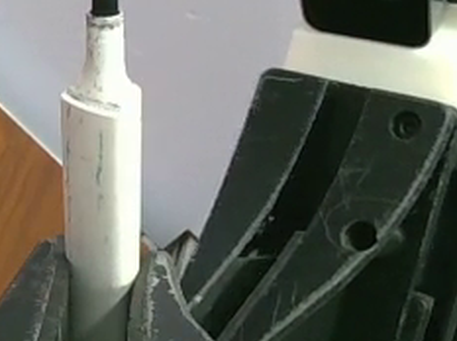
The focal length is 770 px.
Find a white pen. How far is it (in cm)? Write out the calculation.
Pixel: (102, 104)
Edge pixels: (65, 236), (140, 236)
Apparent span = 140 - 65 = 75 px
Physical span ≈ 1.2 cm
Depth = focal length * physical span / apparent span = 770 * 1.2 / 75 = 12.3 cm
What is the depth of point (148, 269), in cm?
12.8
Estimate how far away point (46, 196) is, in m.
0.661
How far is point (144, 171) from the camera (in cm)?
76.5
